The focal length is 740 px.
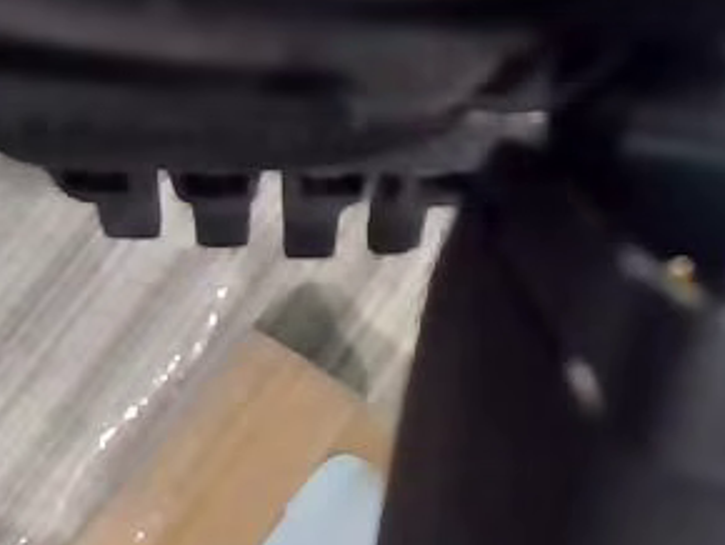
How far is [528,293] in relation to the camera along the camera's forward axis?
55mm

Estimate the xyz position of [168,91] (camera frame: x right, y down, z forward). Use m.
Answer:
(-0.016, -0.015, 0.060)

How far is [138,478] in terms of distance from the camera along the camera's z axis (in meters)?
0.755

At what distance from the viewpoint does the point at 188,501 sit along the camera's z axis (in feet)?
2.266

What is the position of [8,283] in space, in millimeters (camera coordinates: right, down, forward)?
(-329, 10, 667)

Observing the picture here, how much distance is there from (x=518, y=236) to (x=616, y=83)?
0.014m

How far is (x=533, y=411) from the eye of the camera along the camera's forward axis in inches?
2.11

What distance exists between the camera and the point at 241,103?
0.062 m

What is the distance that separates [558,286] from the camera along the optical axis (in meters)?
0.053

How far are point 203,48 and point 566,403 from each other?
37 millimetres

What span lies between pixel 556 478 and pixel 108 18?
0.045 m

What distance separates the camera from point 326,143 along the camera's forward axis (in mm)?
70

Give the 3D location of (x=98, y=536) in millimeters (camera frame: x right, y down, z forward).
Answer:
(-269, 270, 738)

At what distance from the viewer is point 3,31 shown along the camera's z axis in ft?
0.176

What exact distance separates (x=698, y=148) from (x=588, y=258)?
13 millimetres

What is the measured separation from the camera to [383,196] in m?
0.116

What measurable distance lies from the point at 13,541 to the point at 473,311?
83.8 cm
